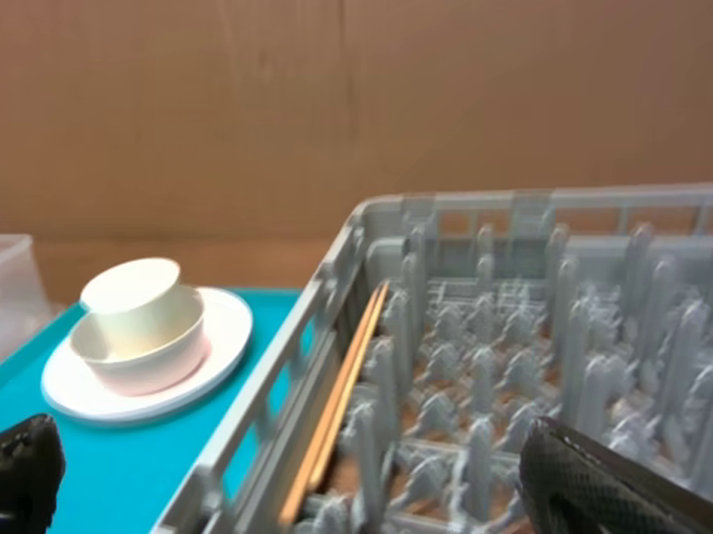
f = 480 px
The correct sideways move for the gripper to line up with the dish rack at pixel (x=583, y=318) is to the right.
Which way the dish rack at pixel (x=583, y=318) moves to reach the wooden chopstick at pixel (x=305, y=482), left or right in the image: left.
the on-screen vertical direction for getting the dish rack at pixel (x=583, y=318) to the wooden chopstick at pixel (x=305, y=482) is down
